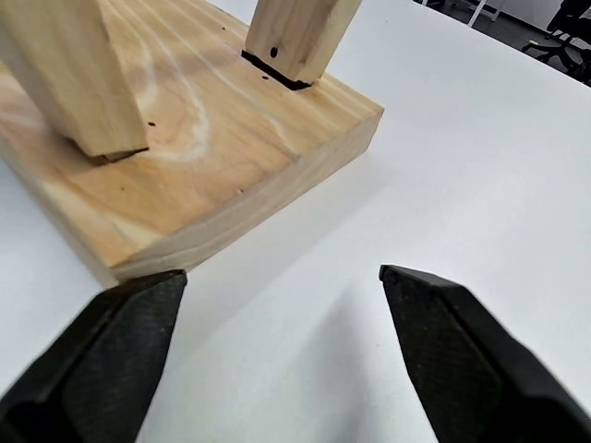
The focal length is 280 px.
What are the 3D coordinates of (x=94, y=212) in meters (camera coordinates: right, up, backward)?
(-0.064, 0.011, -0.092)

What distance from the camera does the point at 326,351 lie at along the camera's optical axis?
0.109 meters

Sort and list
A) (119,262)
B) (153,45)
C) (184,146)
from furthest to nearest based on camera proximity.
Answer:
(153,45) > (184,146) > (119,262)

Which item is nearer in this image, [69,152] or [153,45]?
[69,152]

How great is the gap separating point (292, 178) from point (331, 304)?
0.061 m

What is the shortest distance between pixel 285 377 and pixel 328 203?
0.091 metres

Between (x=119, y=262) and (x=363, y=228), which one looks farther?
(x=363, y=228)

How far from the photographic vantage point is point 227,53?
17.3cm

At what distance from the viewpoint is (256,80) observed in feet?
0.529

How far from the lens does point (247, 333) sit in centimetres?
10.7

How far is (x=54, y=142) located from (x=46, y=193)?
2.5 cm

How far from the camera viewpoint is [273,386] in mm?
98

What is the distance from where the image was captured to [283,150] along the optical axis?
0.128 metres

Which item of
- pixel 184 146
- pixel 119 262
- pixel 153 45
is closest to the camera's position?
pixel 119 262

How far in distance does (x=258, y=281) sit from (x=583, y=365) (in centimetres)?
15.0

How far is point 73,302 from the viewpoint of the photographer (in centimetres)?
10.0

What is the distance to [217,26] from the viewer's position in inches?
7.56

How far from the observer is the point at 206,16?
0.197 metres

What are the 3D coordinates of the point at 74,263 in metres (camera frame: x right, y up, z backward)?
(-0.083, -0.007, -0.108)

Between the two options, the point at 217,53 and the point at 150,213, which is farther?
the point at 217,53

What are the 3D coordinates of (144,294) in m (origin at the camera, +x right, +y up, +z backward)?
(-0.038, -0.013, -0.073)

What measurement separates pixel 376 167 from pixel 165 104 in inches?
4.86

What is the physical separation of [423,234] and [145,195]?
0.134 m
